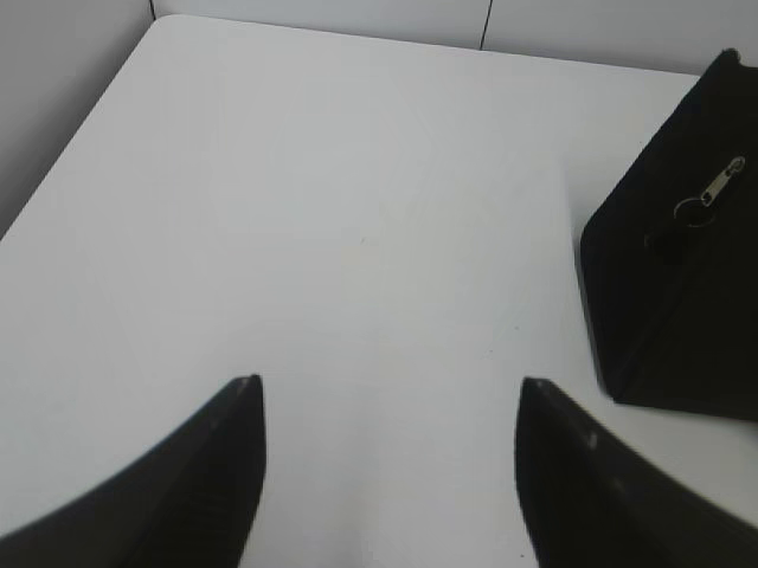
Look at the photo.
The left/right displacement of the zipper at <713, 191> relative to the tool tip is 17.5cm right.
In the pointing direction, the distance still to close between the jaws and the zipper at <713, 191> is 20.8cm.
